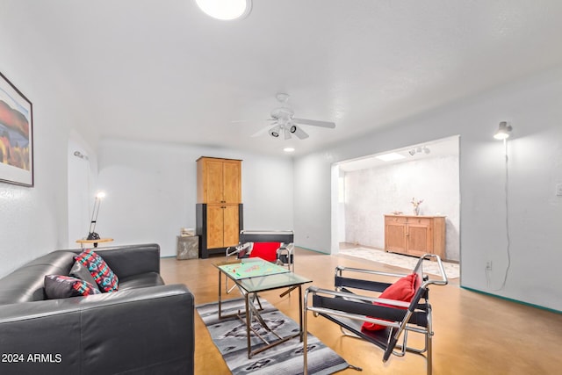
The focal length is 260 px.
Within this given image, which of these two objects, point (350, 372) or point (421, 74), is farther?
point (421, 74)

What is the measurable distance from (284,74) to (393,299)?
233 centimetres

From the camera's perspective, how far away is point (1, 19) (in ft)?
5.19

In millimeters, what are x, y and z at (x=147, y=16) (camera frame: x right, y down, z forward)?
(-981, -1255, 1918)

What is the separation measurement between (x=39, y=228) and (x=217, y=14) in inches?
86.3

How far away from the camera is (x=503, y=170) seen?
320 centimetres

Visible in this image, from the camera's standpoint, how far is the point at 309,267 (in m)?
4.82

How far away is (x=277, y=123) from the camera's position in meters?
3.47

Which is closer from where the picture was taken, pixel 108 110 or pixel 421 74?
pixel 421 74

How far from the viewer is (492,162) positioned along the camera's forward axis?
3303 mm

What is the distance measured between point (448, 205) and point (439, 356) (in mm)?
4622

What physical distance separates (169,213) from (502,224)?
19.4 feet

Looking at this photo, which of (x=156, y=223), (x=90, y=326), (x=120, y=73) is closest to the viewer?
(x=90, y=326)

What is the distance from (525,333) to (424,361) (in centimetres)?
120

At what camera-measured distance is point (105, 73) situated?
275 cm

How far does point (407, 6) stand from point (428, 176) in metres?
5.22

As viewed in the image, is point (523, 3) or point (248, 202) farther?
point (248, 202)

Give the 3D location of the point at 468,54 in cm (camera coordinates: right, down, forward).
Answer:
(175, -124, 244)

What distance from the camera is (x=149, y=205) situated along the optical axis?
5.77m

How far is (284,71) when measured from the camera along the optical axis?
8.97 ft

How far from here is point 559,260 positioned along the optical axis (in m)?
2.74

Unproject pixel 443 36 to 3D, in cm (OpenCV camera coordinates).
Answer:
(134, -125, 216)

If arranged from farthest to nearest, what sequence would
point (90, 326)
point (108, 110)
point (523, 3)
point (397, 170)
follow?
1. point (397, 170)
2. point (108, 110)
3. point (523, 3)
4. point (90, 326)
